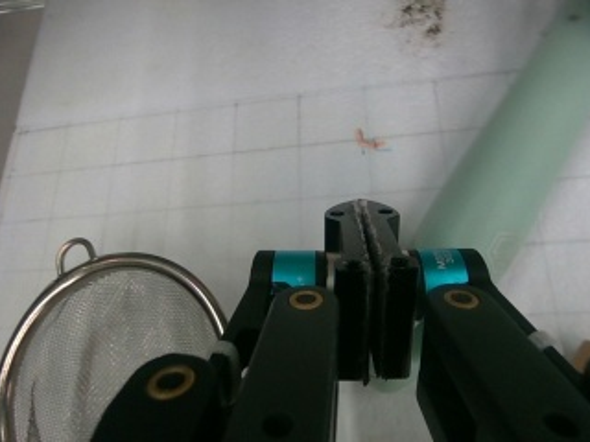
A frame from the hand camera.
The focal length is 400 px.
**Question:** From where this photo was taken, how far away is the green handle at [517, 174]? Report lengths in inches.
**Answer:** 4.7

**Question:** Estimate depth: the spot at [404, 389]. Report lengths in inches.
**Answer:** 4.3

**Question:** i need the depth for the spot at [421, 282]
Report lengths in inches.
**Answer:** 3.0

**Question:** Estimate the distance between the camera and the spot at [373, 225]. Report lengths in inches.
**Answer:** 3.3

